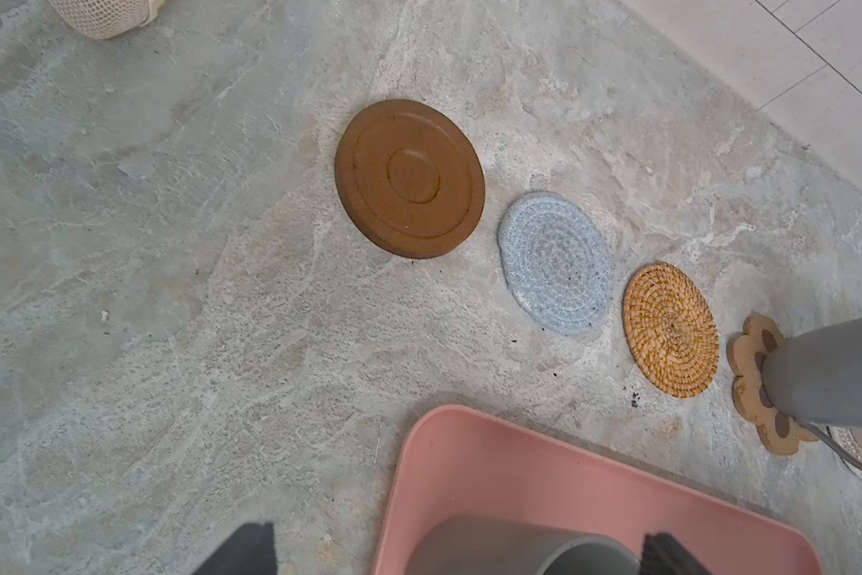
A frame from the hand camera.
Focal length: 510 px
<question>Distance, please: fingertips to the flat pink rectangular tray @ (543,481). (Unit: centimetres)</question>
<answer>26.1 cm</answer>
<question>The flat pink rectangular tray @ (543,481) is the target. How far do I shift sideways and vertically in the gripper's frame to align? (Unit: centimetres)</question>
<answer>5.3 cm to the right; 19.0 cm down</answer>
